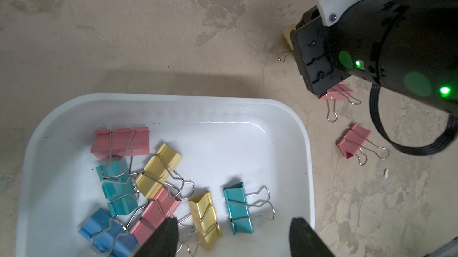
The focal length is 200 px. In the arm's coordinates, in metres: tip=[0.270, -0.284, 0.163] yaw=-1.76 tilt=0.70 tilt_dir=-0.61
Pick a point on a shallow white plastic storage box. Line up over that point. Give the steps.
Shallow white plastic storage box: at (306, 159)
Where the gripper would land: (197, 181)
Error right in the image ~ 0.106 m
Error up in the image ~ 0.025 m
Image right, in the arm's axes = (cos(yaw), sin(yaw)) = (cos(-1.76), sin(-1.76)) = (-0.188, -0.982)
Image up, in the arm's axes = (-sin(yaw), cos(yaw)) = (0.982, -0.188)
Move = error right * image right + error up * image up = 0.106 * (-0.188, -0.982) + 0.025 * (0.982, -0.188) = (0.005, -0.109) m
Goal = tip + move = (0.270, -0.284) + (0.005, -0.109) = (0.275, -0.393) m
Distance to move = sqrt(0.005**2 + (-0.109)**2) = 0.109 m
Lined up to begin with (within 0.02 m)? 0.109 >= 0.02, so no
